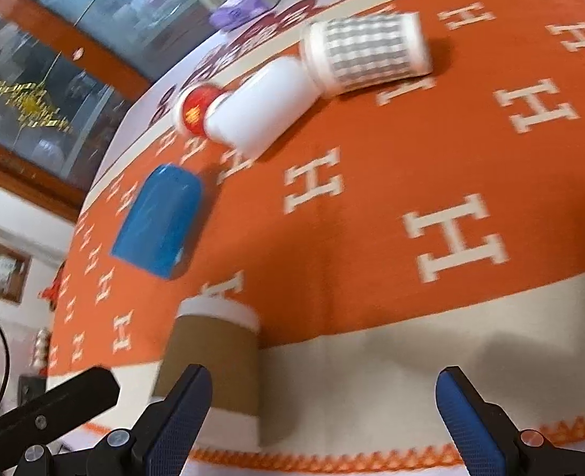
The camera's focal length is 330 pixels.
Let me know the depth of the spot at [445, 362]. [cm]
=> 14.1 centimeters.
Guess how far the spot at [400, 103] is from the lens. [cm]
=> 23.2 centimeters.
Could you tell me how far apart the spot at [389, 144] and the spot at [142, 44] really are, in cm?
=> 86.0 centimeters.
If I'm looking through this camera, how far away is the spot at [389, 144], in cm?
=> 22.1 centimeters.
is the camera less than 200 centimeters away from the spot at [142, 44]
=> Yes.
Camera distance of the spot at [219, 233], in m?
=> 0.291 meters.
